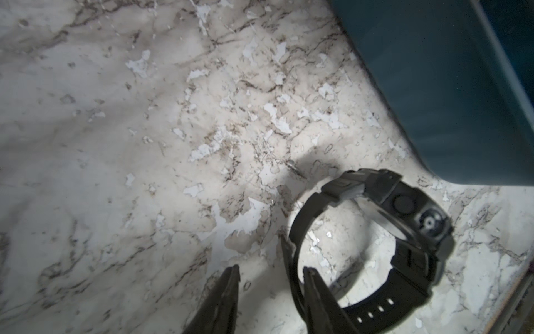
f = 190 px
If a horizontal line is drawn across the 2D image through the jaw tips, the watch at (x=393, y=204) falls above it.
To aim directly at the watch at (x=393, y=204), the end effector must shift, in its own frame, up.
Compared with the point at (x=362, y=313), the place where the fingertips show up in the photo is higher.
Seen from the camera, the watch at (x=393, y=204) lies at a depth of 87 mm.
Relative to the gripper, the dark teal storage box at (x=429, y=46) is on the right.
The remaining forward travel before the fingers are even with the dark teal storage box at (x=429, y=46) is 54 mm.
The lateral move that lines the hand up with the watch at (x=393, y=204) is 58 mm to the right.
